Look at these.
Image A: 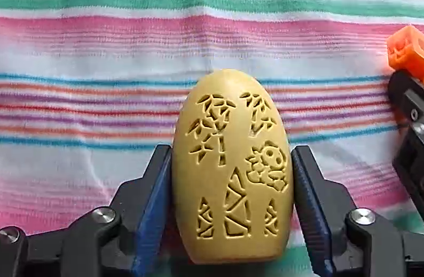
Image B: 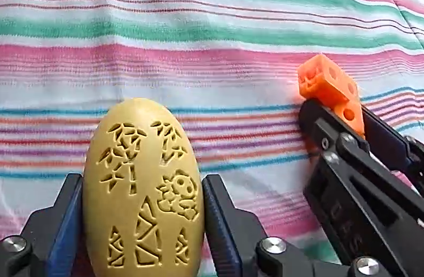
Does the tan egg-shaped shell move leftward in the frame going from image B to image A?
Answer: No
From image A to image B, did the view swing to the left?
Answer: No
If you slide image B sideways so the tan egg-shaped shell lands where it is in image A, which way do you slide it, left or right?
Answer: Right
